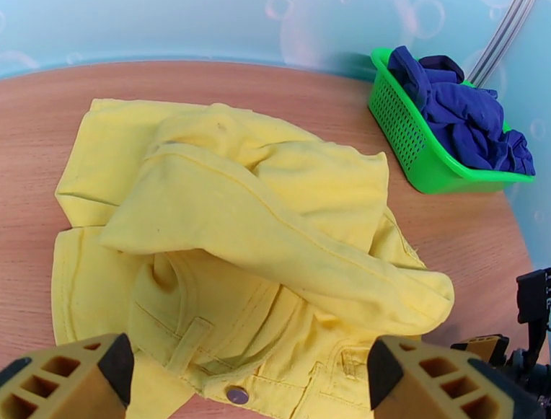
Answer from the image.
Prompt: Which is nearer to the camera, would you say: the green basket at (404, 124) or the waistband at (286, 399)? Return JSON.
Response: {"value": "waistband"}

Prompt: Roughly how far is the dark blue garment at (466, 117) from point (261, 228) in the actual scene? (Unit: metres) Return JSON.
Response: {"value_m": 0.405}

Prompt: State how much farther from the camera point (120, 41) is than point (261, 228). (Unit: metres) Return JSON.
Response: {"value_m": 0.207}

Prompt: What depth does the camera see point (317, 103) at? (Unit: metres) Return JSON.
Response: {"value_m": 0.437}

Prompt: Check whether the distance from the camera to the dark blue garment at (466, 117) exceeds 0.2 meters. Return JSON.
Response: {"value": true}

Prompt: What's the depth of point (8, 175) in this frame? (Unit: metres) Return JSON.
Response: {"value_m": 0.250}

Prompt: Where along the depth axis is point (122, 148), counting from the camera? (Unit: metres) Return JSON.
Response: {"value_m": 0.307}

